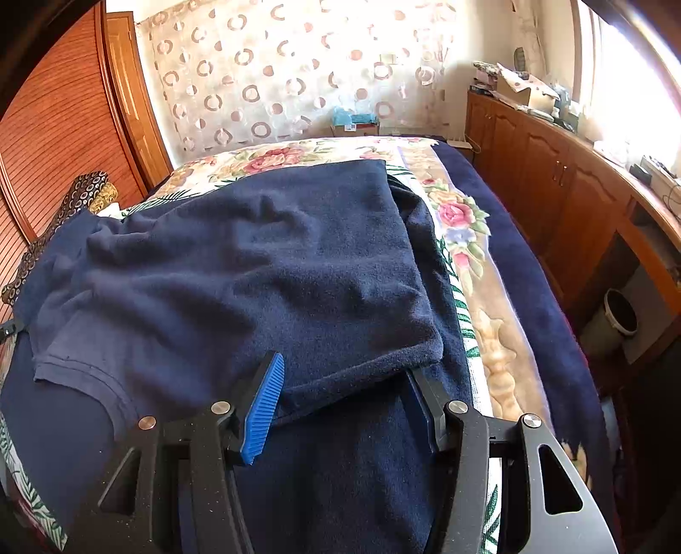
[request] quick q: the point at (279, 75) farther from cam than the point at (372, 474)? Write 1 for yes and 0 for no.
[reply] 1
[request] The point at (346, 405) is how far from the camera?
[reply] approx. 0.117 m
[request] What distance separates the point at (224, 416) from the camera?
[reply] approx. 0.071 m
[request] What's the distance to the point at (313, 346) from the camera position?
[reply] approx. 0.132 m
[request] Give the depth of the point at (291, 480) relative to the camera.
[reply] approx. 0.101 m
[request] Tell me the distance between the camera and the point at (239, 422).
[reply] approx. 0.071 m
